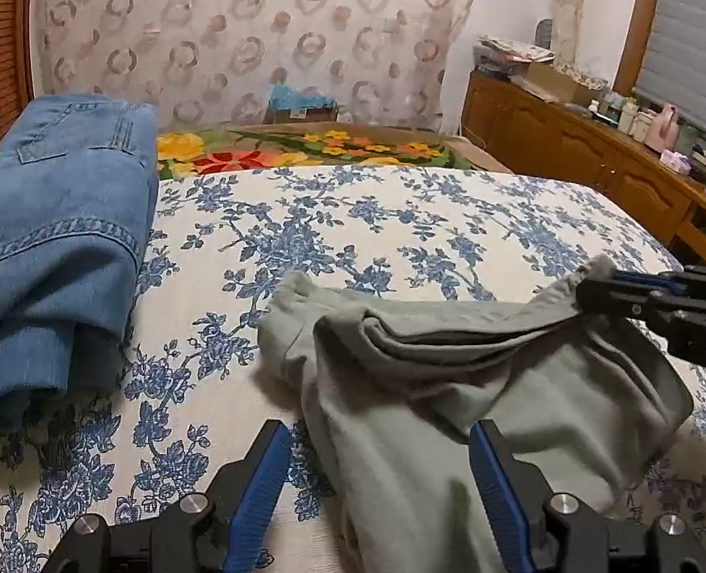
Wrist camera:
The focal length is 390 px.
> The spot at pixel (272, 446) closer than 6 centimeters to the lens? (yes/no)
No
> Quick one: the spot at pixel (392, 124) or the spot at pixel (159, 75), which is farther out from the camera? Tell me briefly.
The spot at pixel (392, 124) is farther.
> If you measured straight from the spot at pixel (159, 75) to the spot at pixel (272, 446) with a ruler, what would you get? Tell me briefly.
About 202 centimeters.
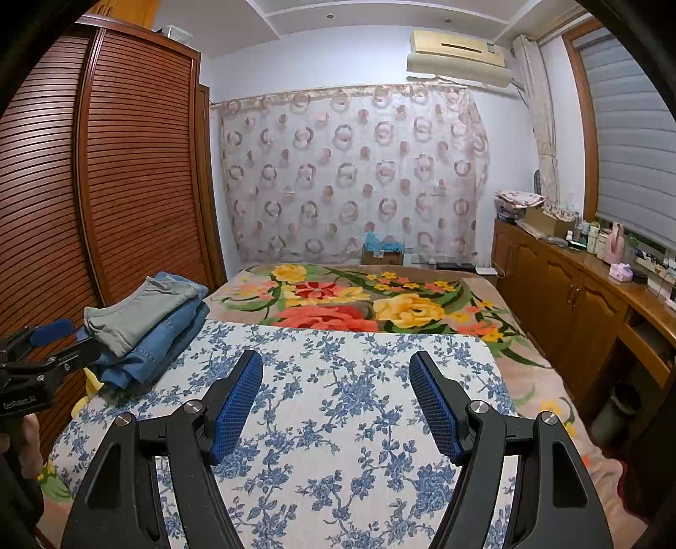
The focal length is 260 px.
> The spot at pixel (354, 428) closer than 21 centimeters to the lens? (yes/no)
No
> Quick one: the spot at pixel (535, 326) or the spot at pixel (336, 150), which is farther out from the camera? Tell me briefly.
The spot at pixel (336, 150) is farther.
> If you measured straight from the spot at pixel (409, 316) to the spot at pixel (535, 152) with a ruler, what would you get? Tell me briefly.
About 195 centimeters.
